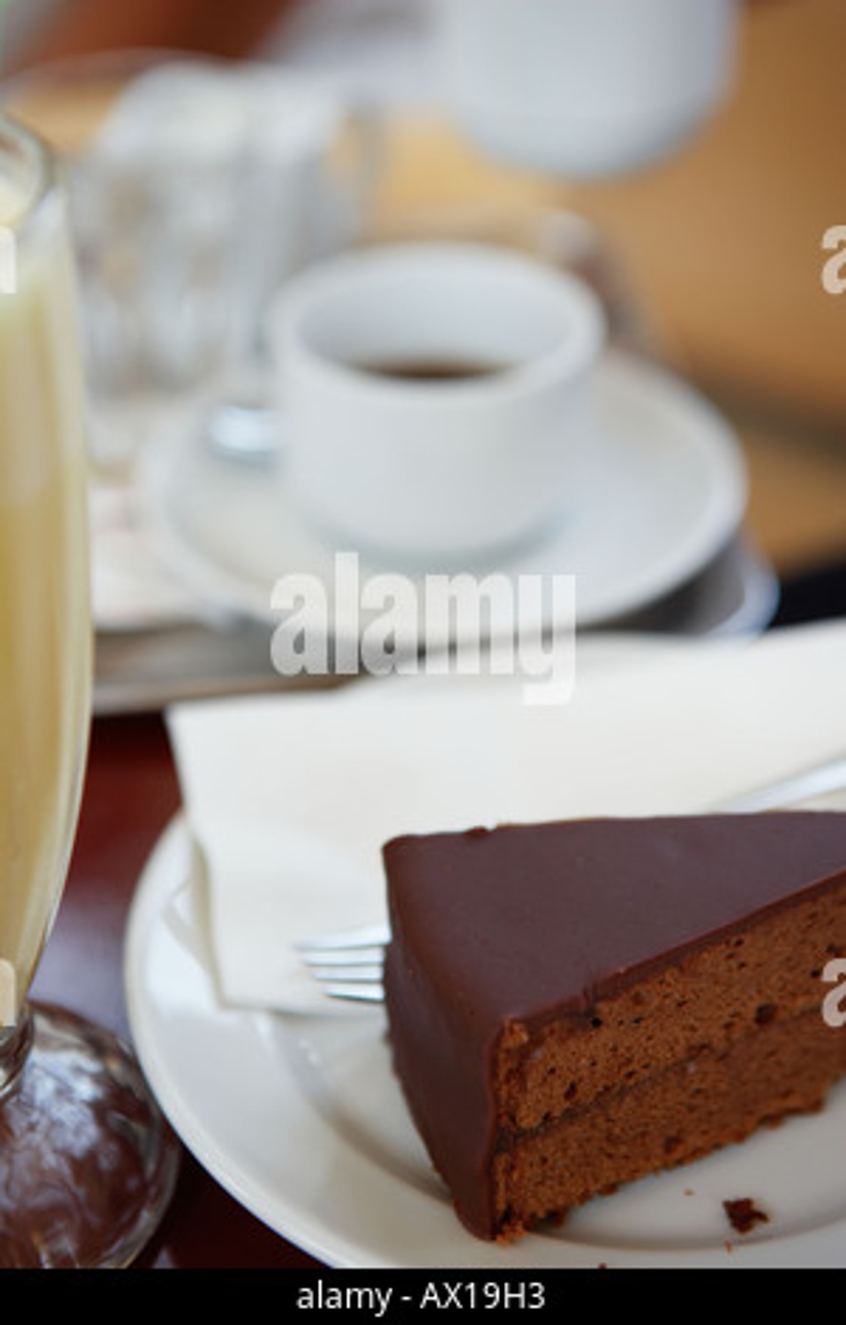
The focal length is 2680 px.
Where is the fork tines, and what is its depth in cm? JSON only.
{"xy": [348, 962], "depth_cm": 48.5}
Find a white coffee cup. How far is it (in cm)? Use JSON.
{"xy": [441, 421], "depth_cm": 59.3}
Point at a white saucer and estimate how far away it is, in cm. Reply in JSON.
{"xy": [602, 542], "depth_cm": 62.5}
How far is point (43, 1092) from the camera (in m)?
0.476
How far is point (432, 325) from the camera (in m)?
0.652
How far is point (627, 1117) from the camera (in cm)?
46.5
